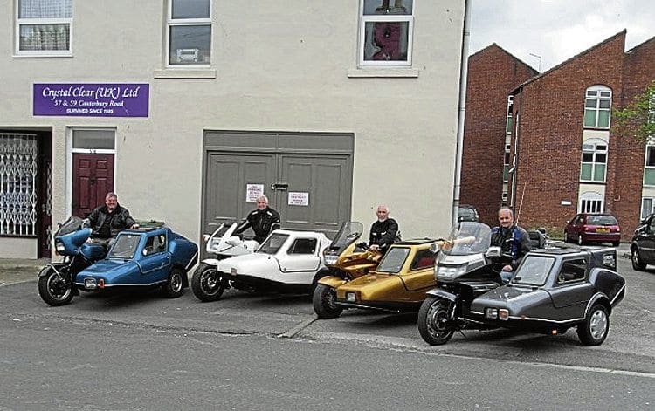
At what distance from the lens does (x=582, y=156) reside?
38.9m

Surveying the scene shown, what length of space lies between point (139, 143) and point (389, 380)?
904 cm

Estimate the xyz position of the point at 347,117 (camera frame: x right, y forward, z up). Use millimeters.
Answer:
(367, 13375, 1650)

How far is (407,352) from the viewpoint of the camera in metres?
8.50

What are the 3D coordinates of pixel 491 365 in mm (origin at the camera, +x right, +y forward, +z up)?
(1800, 7863, -1757)

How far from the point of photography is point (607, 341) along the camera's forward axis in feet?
30.5

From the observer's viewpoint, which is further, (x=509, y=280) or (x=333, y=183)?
(x=333, y=183)

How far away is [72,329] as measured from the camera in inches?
375

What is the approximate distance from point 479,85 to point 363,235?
35271 mm

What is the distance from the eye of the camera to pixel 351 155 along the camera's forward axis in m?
13.4

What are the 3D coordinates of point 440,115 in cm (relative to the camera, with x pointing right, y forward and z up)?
(205, 1297, 163)

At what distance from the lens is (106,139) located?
1475 centimetres

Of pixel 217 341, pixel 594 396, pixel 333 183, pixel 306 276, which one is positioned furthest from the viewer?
pixel 333 183

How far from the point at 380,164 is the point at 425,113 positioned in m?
1.24

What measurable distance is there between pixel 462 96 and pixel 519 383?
7.04m

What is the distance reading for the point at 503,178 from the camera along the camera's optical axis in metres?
46.0

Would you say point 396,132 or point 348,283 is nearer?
point 348,283

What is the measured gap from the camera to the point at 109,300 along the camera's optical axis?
1171cm

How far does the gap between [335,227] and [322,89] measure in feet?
8.57

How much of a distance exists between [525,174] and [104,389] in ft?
116

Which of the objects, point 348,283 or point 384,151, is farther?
point 384,151

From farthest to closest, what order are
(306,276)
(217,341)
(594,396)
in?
(306,276) → (217,341) → (594,396)

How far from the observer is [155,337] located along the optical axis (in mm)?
9133
